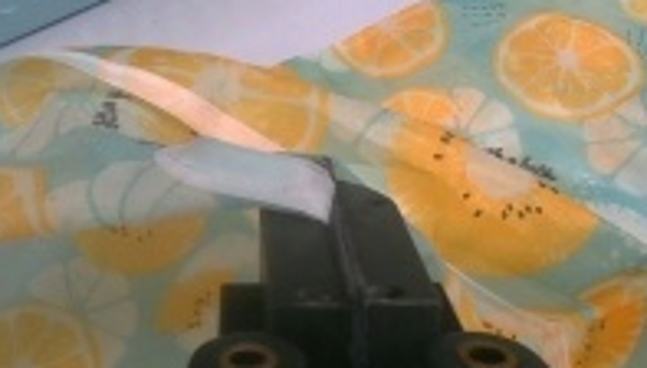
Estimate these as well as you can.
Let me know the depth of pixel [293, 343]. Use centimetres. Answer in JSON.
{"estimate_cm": 8.1}
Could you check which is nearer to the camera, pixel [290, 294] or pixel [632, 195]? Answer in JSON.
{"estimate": "pixel [290, 294]"}
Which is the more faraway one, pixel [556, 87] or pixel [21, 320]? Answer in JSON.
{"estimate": "pixel [556, 87]"}
